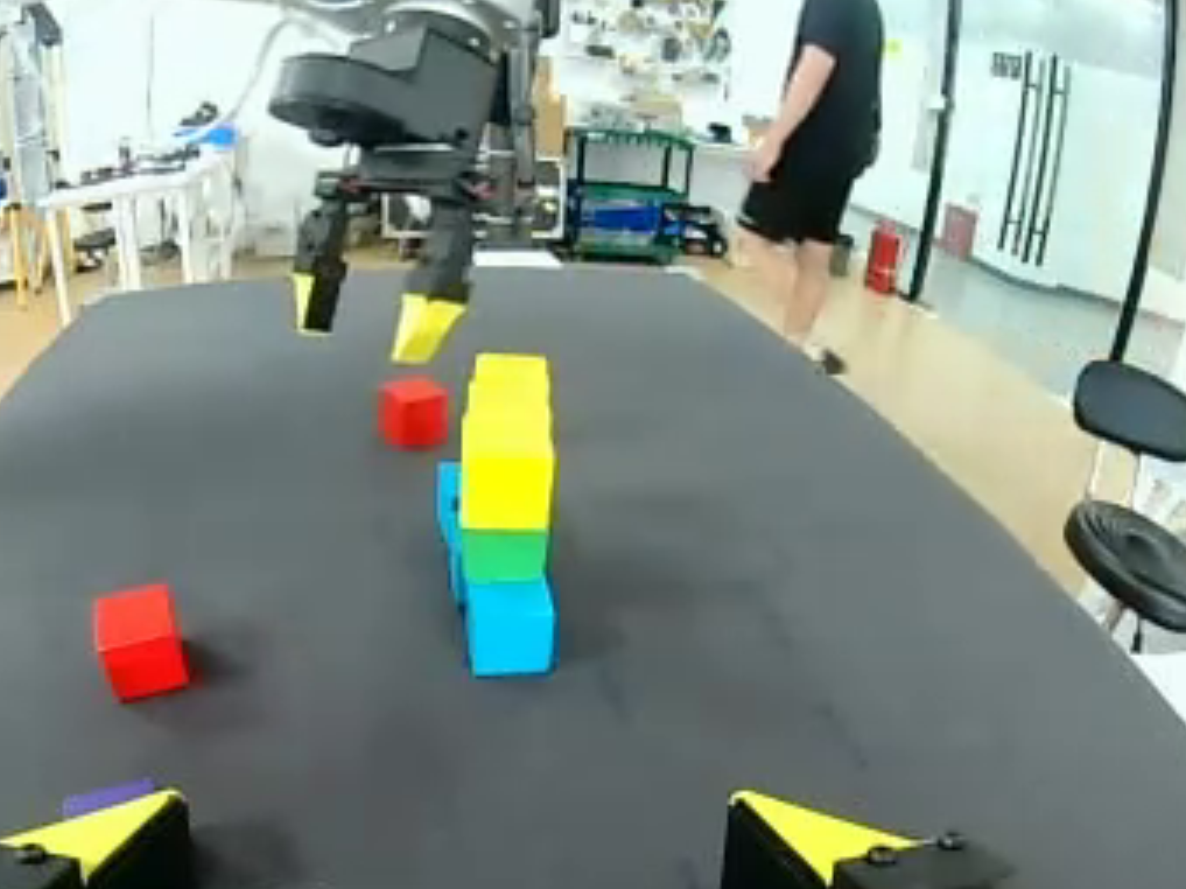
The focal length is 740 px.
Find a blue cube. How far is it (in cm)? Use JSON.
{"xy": [512, 614], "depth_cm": 27.0}
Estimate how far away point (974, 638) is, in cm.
30.3
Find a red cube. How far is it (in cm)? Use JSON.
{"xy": [138, 642], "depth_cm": 24.6}
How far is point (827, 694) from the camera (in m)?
0.275
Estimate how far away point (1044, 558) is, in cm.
171.1
